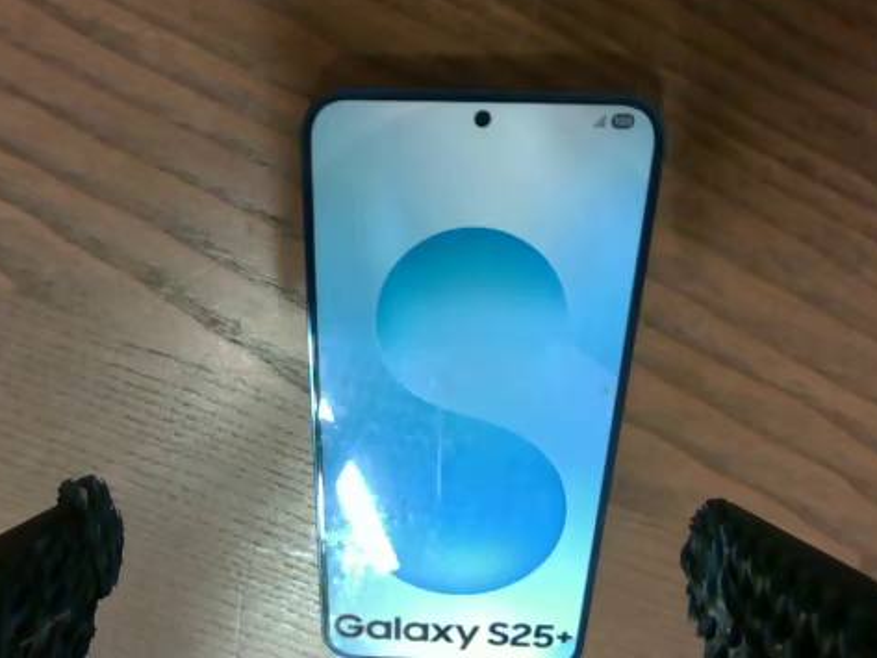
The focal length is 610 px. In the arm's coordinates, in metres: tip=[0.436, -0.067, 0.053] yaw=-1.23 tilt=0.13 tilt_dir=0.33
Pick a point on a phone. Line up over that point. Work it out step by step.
Phone: at (481, 191)
Spot straight below the gripper: (397, 399)
Error right in the image ~ 0.017 m
Error up in the image ~ 0.048 m
Image right, in the arm's axes = (cos(yaw), sin(yaw)) = (cos(-1.23), sin(-1.23)) = (0.334, -0.942)
Image up, in the arm's axes = (-sin(yaw), cos(yaw)) = (0.942, 0.334)
Move = error right * image right + error up * image up = 0.017 * (0.334, -0.942) + 0.048 * (0.942, 0.334) = (0.051, 0.000) m
Target = tip + move = (0.436, -0.067) + (0.051, 0.000) = (0.487, -0.067) m
Distance to move = sqrt(0.051**2 + 0.000**2) = 0.051 m
Lined up already (within 0.02 m)? 0.051 >= 0.02, so no
